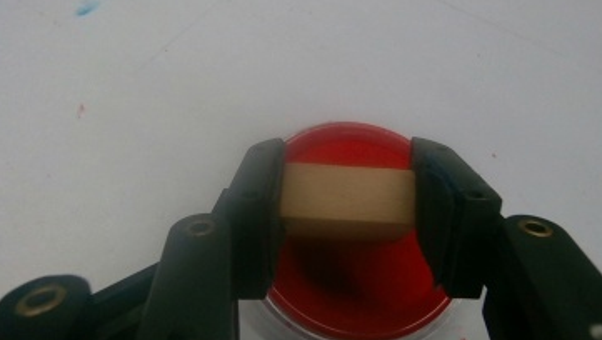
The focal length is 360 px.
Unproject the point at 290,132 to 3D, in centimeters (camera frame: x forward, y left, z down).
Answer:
(15.3, 0.4, -1.6)

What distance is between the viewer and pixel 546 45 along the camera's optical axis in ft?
0.629

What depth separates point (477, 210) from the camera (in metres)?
0.069

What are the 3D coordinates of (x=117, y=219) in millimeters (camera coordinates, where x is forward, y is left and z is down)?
(130, 64, 17)

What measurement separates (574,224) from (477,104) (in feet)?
0.214

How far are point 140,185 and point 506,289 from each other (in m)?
0.121

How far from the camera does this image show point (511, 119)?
16.5 centimetres

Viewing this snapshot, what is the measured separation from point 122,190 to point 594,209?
19.0cm

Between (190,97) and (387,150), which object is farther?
(190,97)

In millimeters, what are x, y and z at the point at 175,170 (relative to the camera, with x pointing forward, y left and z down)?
(140, 47, 0)

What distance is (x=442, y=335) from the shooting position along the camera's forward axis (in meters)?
0.120

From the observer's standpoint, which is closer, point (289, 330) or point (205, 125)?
point (289, 330)

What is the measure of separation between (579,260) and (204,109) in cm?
13.6

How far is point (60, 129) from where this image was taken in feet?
0.474

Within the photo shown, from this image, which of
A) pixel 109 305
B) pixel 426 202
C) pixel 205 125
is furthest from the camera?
pixel 205 125

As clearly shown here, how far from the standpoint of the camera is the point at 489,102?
169mm

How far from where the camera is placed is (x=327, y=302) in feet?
0.351

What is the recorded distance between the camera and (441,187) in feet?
0.252

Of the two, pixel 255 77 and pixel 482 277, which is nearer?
pixel 482 277

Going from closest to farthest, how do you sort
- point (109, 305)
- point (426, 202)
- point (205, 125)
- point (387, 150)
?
point (109, 305) < point (426, 202) < point (387, 150) < point (205, 125)

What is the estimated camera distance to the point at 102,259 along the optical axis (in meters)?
0.124

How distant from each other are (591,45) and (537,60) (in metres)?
0.041
